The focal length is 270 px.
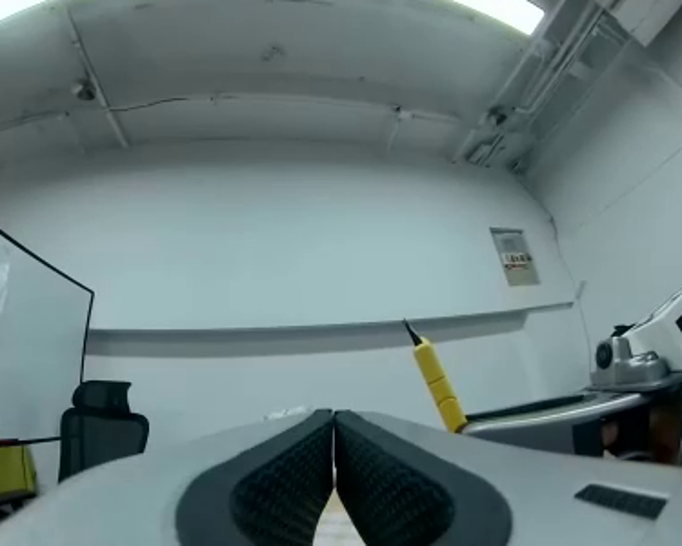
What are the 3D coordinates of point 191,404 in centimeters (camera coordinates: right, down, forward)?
(-89.4, 79.7, 142.7)

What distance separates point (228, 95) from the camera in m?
1.696

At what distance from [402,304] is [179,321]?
142.3cm

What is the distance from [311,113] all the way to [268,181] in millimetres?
674

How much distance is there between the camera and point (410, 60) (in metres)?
1.857

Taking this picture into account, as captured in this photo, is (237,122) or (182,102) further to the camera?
(237,122)

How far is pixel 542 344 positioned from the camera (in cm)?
202.7

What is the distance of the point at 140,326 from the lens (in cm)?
141.1

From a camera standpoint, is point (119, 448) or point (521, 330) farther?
point (521, 330)

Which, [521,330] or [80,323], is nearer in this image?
[80,323]

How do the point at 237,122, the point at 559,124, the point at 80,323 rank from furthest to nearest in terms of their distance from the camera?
the point at 559,124 → the point at 237,122 → the point at 80,323

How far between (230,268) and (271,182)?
76.2 cm

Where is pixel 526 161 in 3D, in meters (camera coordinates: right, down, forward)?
(2.095, -1.262, 2.655)

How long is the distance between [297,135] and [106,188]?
1640mm

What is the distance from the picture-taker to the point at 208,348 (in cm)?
157.4

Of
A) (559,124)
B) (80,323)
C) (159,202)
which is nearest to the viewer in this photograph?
(80,323)

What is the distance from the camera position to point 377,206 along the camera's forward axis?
2107mm

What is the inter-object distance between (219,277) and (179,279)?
261 millimetres

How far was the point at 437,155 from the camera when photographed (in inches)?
100.45

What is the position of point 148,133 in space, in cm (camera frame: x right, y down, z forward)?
(-163.2, -119.7, 189.2)

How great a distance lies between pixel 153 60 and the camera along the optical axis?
1.509 m

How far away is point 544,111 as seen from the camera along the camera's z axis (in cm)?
224.5

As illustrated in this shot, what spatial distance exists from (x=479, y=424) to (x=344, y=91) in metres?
2.389
